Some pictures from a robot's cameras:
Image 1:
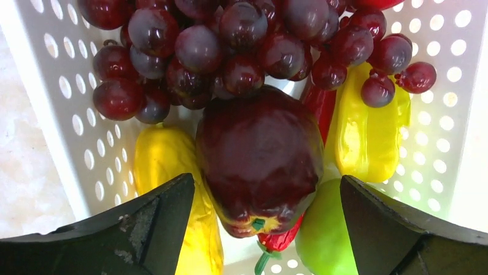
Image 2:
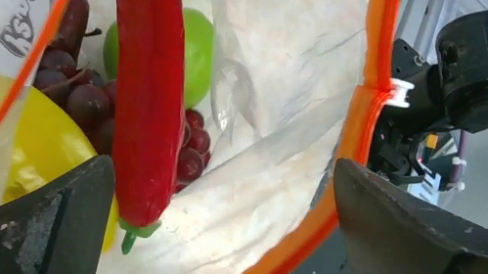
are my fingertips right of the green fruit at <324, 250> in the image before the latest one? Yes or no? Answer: no
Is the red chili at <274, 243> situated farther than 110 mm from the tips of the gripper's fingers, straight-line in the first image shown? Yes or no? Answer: no
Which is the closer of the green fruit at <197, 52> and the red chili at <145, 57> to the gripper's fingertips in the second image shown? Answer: the red chili
